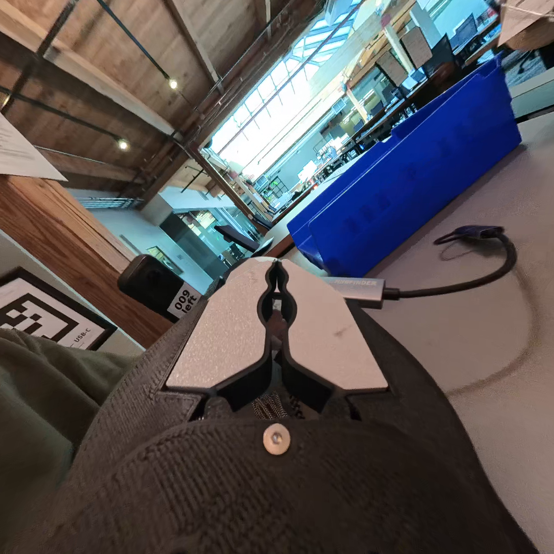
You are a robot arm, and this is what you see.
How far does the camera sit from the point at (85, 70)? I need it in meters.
2.435 meters, roughly.
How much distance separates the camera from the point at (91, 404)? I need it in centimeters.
Estimated at 31.9 centimeters.
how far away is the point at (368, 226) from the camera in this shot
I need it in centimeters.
Approximately 28.8 centimeters.
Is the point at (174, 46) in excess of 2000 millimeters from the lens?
yes
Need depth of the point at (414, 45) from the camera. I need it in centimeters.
About 226.0 centimeters from the camera.
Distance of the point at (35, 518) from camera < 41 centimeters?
yes
